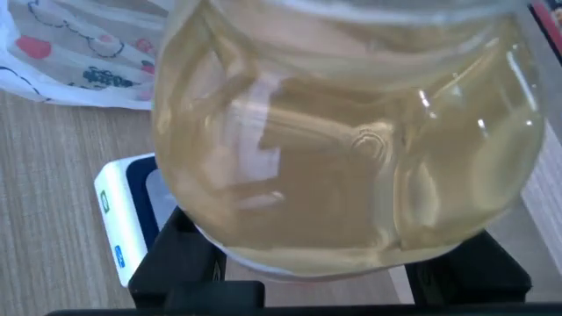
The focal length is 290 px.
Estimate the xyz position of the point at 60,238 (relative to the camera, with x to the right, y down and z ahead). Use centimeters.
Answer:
(-17.4, 6.4, 22.3)

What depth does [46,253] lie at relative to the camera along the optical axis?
21.5 cm

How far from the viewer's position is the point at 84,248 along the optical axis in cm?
22.9

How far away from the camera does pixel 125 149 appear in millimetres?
274

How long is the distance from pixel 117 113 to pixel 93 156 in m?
0.050

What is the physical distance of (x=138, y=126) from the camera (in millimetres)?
288

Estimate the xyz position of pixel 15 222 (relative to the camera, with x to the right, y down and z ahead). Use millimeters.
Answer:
(-197, 49, 210)

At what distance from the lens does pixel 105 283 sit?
0.753 ft

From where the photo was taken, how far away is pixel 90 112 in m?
0.267

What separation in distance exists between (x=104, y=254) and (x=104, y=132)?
112mm

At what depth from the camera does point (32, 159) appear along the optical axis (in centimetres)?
23.0

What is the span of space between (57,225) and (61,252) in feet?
0.071

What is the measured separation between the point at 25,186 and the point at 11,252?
1.93 inches

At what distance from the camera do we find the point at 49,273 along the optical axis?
0.695 feet

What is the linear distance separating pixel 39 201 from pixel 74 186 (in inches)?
0.99

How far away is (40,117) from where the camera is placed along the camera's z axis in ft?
0.797

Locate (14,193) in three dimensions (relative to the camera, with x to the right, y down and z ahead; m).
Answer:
(-0.203, 0.028, 0.216)

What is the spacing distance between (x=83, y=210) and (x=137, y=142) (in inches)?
3.05
